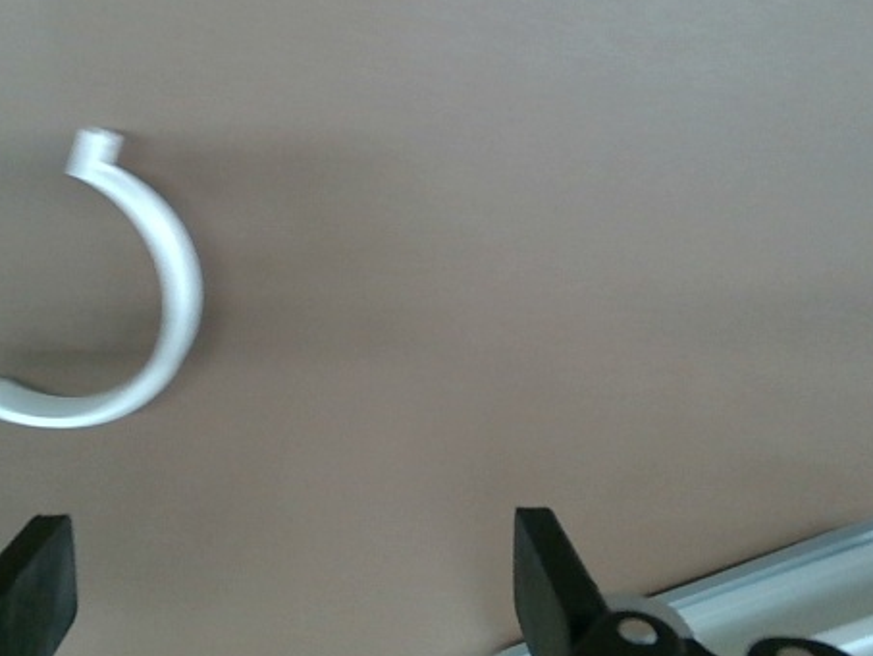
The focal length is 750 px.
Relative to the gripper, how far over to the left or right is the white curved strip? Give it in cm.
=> left by 19.1 cm
